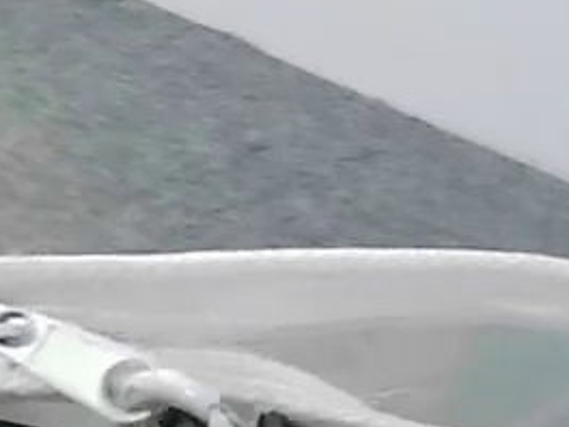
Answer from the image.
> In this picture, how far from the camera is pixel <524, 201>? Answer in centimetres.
The camera is 56.9 cm from pixel <524, 201>.
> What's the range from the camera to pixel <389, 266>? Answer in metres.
Somewhere near 0.146 m.
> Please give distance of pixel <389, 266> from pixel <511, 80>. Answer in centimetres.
roughly 46.2 cm
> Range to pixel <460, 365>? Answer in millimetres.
Maybe 162 mm.
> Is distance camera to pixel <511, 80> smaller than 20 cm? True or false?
False
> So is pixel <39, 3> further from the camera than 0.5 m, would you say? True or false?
True
